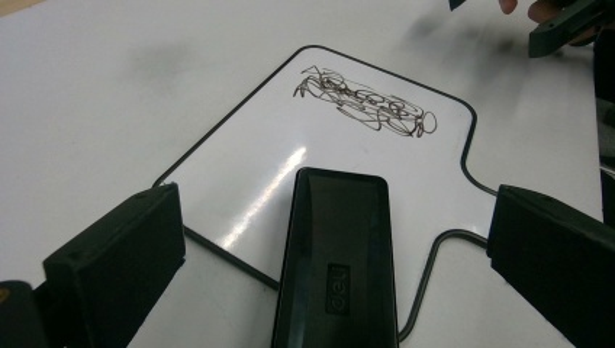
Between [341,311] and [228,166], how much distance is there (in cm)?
11.6

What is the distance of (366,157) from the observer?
0.215 metres

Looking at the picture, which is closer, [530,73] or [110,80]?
[110,80]

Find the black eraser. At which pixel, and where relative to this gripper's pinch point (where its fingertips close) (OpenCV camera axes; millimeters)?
(335, 254), offset (3, 28, 27)

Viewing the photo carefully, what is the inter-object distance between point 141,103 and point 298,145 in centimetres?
12.3

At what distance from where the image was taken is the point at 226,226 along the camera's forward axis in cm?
17.6

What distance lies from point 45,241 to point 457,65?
0.343 metres

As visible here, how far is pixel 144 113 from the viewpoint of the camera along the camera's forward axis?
0.748ft

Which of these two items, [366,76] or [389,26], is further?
[389,26]

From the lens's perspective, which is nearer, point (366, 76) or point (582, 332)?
point (582, 332)

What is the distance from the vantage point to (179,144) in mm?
213

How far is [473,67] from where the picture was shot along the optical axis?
301 mm

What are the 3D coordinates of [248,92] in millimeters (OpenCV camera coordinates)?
(-47, -66, 251)

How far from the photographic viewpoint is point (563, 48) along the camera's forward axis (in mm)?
337

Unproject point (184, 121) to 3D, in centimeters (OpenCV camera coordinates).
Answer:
(-8.9, -3.8, 22.7)

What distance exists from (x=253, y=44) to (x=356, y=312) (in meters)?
0.252

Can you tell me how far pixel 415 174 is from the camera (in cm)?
20.9

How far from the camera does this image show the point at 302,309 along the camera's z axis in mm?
125
